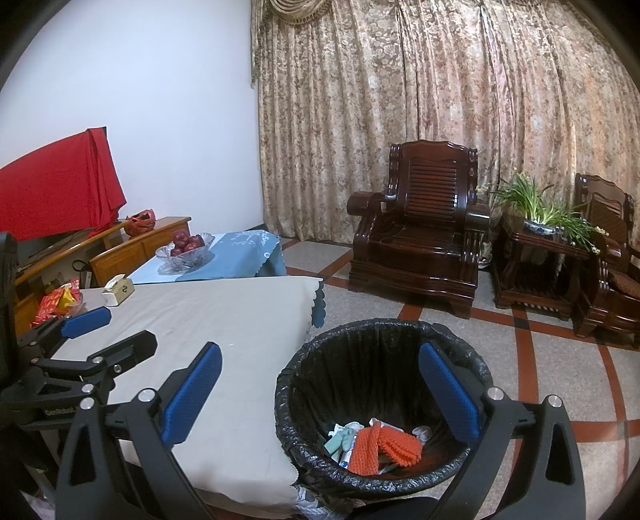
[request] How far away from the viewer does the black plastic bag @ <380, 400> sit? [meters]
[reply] Maybe 0.50 m.
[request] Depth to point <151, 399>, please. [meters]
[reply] Point <151, 399> sits about 0.06 m away.
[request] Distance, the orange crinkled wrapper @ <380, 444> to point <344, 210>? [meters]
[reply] roughly 2.22 m
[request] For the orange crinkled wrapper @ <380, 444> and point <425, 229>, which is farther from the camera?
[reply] The more distant is point <425, 229>.
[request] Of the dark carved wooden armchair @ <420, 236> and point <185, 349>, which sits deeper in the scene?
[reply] The dark carved wooden armchair @ <420, 236>.
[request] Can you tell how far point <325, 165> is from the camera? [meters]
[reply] 2.28 m or so.
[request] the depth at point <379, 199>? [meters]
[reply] Maybe 1.56 m.
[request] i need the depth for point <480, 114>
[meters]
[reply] 1.33 m.
